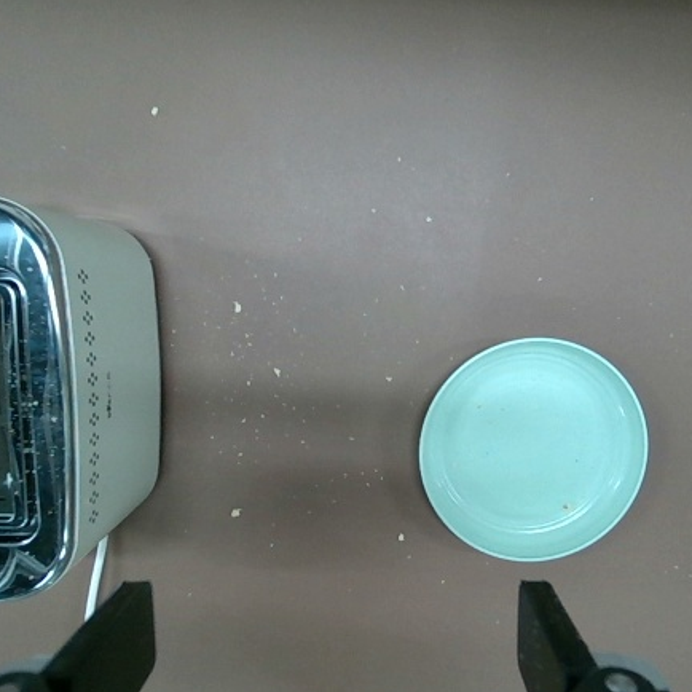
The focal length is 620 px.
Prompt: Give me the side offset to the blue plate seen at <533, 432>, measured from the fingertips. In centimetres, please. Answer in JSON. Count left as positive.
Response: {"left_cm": -14.9}

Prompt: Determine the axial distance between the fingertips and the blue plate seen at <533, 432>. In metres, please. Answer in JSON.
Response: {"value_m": 0.385}

